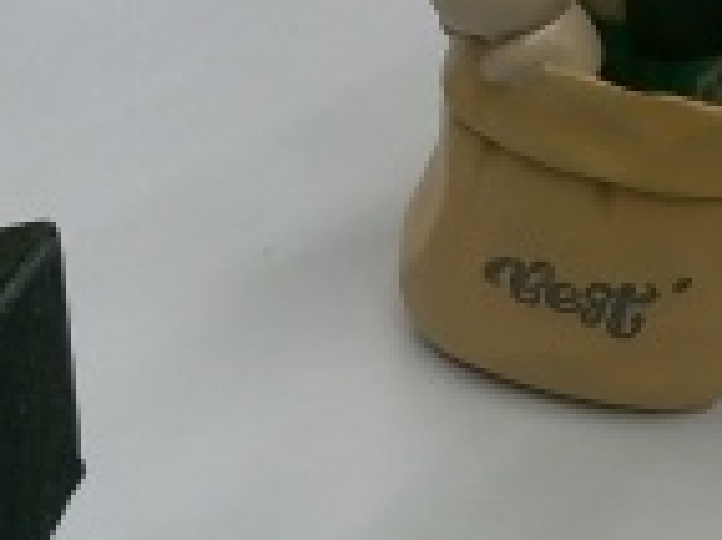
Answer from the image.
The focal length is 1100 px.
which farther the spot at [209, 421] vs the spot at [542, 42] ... The spot at [209, 421]
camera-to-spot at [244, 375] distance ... 24.4 cm
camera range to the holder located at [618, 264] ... 20.7 cm
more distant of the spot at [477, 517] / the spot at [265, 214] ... The spot at [265, 214]
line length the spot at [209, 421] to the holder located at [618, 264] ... 9.1 cm
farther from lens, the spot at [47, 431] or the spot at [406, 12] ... The spot at [406, 12]
